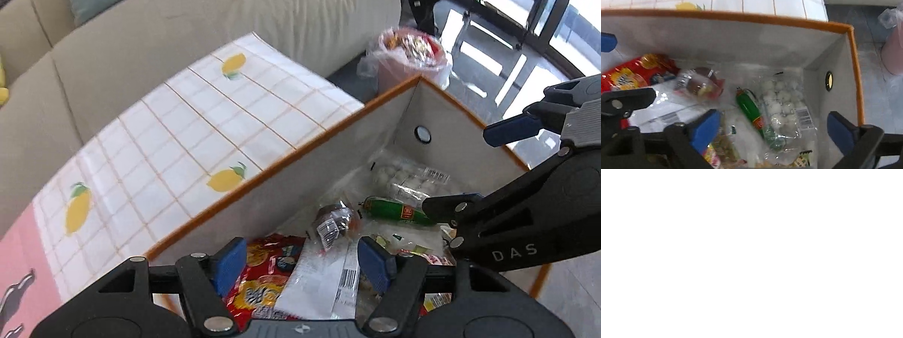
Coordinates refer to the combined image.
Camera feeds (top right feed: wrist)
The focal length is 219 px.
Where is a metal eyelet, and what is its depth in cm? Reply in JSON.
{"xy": [829, 80], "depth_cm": 24.3}
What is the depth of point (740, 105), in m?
0.251
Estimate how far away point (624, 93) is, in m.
0.122
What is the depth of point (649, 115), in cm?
20.2
